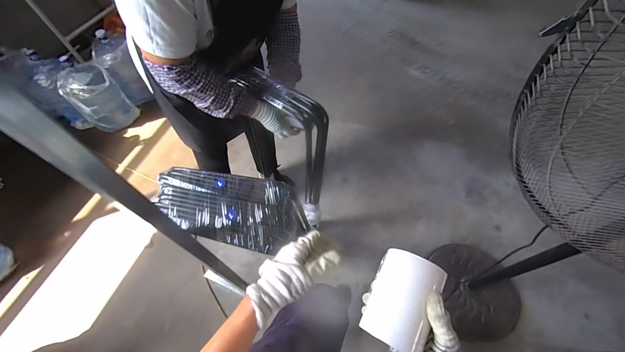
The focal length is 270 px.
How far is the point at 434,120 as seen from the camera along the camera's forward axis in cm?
174.2

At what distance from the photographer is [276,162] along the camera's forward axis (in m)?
1.488

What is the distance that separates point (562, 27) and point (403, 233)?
51.09 inches

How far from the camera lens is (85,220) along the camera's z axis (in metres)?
1.509

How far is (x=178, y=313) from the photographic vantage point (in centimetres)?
124.2

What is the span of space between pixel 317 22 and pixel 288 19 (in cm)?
173.0

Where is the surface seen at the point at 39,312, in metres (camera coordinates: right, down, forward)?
(-1.374, 0.687, 1.343)

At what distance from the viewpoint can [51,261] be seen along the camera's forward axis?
1.389 metres

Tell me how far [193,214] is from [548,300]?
1613mm

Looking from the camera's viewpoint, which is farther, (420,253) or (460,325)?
(420,253)

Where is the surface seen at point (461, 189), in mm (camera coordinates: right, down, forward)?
(830, 73, 1487)

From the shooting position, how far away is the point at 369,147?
5.536ft

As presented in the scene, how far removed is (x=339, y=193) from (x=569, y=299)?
1180 mm

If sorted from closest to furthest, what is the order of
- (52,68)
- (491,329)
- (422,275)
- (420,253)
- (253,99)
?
(422,275), (253,99), (491,329), (420,253), (52,68)

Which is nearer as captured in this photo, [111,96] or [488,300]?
[488,300]

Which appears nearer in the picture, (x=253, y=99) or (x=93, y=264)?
(x=253, y=99)

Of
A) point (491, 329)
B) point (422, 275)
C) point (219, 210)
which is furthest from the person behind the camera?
point (491, 329)

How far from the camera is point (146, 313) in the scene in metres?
1.238

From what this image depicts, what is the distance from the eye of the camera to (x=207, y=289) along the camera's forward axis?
1.291 m

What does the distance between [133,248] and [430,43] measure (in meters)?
2.696

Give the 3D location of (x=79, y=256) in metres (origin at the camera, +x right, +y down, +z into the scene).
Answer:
(-1.295, 0.447, 1.478)

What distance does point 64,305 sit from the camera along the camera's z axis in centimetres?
143.2

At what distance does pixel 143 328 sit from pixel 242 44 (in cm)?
128.7
